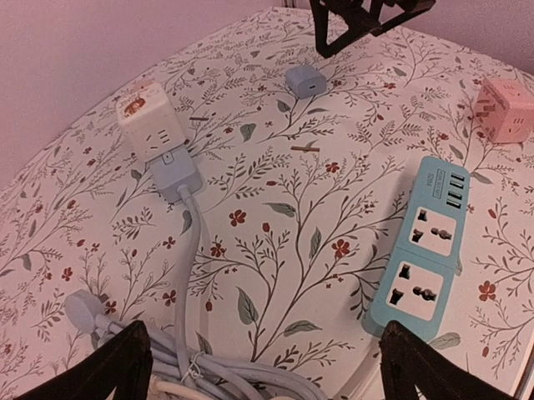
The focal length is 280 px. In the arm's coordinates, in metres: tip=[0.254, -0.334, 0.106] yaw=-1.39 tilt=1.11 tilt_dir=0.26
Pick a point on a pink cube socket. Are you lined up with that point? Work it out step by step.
Pink cube socket: at (505, 104)
Where the gripper would land, going straight down: (288, 364)
Error right in the image ≈ 0.255 m
Error up in the image ≈ 0.201 m
Image right, in the arm's axes = (cos(yaw), sin(yaw)) = (cos(-1.39), sin(-1.39)) = (0.180, -0.984)
Image up, in the arm's axes = (-sin(yaw), cos(yaw)) = (0.984, 0.180)
Move = error right · image right + error up · image up = 0.255 · (0.180, -0.984) + 0.201 · (0.984, 0.180) = (0.244, -0.215) m
New position = tip + move = (0.254, -0.334) + (0.244, -0.215) = (0.498, -0.549) m
Distance to move = √(0.244² + (-0.215)²) = 0.325 m
Lined up (within 0.02 m)? 0.325 ≥ 0.02, so no
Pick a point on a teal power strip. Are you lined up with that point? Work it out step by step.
Teal power strip: at (414, 289)
Where the gripper would land, going straight down: (288, 364)
Error right in the image ≈ 0.088 m
Error up in the image ≈ 0.038 m
Image right, in the arm's axes = (cos(yaw), sin(yaw)) = (cos(-1.39), sin(-1.39)) = (0.180, -0.984)
Image up, in the arm's axes = (-sin(yaw), cos(yaw)) = (0.984, 0.180)
Move = error right · image right + error up · image up = 0.088 · (0.180, -0.984) + 0.038 · (0.984, 0.180) = (0.053, -0.080) m
New position = tip + move = (0.254, -0.334) + (0.053, -0.080) = (0.307, -0.414) m
Distance to move = √(0.053² + (-0.080)²) = 0.096 m
Lined up (within 0.02 m)? 0.096 ≥ 0.02, so no
